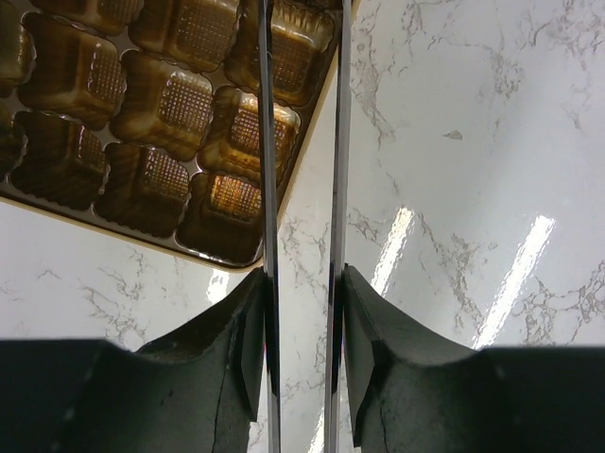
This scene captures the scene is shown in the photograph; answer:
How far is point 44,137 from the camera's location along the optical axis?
0.195m

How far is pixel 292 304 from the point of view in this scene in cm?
26.9

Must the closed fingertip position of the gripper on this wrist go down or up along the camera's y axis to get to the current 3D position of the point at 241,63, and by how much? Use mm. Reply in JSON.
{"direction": "up", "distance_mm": 94}

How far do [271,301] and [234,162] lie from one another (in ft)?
0.351

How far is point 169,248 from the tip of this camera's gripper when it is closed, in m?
0.083

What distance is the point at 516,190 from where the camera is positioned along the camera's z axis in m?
0.241

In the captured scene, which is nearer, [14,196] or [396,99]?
[14,196]

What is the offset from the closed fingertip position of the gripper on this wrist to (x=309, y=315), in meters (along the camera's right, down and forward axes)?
(0.003, 0.046, 0.123)

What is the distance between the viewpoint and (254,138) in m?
0.221

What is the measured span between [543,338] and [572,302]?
0.114 ft

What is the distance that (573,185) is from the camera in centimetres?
24.0

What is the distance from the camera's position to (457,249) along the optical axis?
255 mm

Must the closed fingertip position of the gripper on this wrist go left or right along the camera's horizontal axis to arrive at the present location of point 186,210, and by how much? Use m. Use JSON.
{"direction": "left", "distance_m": 0.063}

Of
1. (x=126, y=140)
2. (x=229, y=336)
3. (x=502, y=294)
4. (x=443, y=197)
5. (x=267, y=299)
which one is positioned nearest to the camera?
(x=229, y=336)

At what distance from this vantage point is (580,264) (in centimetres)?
26.0

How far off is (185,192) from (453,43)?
18.2cm

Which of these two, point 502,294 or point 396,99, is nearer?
point 396,99

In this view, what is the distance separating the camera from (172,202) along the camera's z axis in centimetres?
22.9

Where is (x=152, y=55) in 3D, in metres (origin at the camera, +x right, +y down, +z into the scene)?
(-0.071, -0.079, 0.168)

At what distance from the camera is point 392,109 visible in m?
0.224

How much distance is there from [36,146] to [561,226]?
1.059 feet

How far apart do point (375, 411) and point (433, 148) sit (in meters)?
0.192

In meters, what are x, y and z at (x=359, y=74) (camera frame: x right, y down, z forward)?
(0.030, -0.091, 0.217)

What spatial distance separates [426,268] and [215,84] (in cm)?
18.2

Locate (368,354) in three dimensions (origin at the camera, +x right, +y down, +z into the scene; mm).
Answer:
(13, 28, 80)

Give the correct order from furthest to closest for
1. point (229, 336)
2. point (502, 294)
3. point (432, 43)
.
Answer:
point (502, 294) → point (432, 43) → point (229, 336)

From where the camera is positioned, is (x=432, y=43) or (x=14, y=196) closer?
(x=14, y=196)
